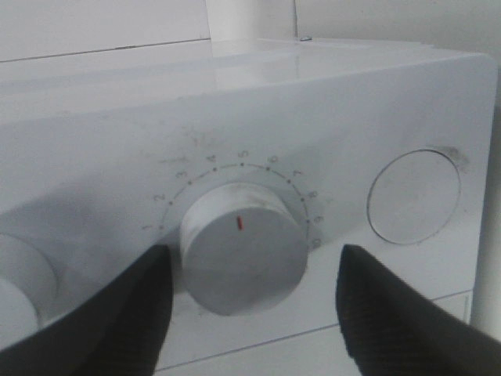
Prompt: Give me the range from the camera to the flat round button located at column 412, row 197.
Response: Approx. 13.6 centimeters

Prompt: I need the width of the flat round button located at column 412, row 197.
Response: Approx. 3.6 centimeters

